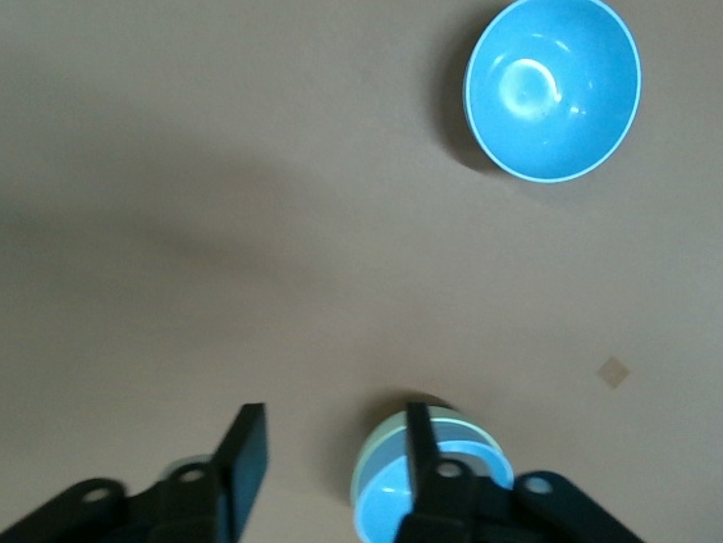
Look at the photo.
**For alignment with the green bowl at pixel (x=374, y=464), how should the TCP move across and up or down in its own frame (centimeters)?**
right 1.5 cm, down 13.9 cm

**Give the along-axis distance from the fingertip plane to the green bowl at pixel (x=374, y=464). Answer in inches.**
8.9 in

